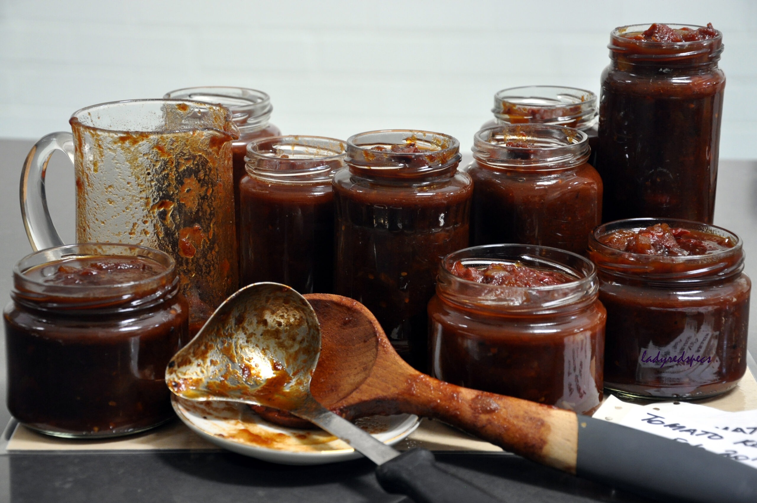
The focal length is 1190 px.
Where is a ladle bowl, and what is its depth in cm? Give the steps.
Position in the image: (252, 350)
Endpoints: (169, 386), (317, 321)
Apparent size = √((317 − 169)² + (386 − 321)²) = 162 px
Actual size ≈ 9.6 cm
Depth = focal length × actual size / apparent size = 1190 × 9.6 / 162 = 70.5 cm
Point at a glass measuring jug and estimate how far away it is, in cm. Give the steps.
Position in the image: (147, 188)
Endpoints: (52, 133), (234, 242)
Apparent size = √((234 − 52)² + (242 − 133)²) = 212 px
Actual size ≈ 13.3 cm
Depth = focal length × actual size / apparent size = 1190 × 13.3 / 212 = 74.7 cm
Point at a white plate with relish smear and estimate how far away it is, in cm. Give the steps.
Position in the image: (278, 438)
Endpoints: (178, 415), (409, 433)
Apparent size = √((409 − 178)² + (433 − 415)²) = 232 px
Actual size ≈ 12.9 cm
Depth = focal length × actual size / apparent size = 1190 × 12.9 / 232 = 66.2 cm
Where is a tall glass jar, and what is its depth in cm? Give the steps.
Position in the image: (399, 227)
Endpoints: (399, 354), (402, 130)
Apparent size = √((402 − 399)² + (354 − 130)²) = 224 px
Actual size ≈ 13.8 cm
Depth = focal length × actual size / apparent size = 1190 × 13.8 / 224 = 73.3 cm
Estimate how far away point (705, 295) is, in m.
0.707
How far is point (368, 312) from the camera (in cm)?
72.1
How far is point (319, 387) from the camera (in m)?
0.704
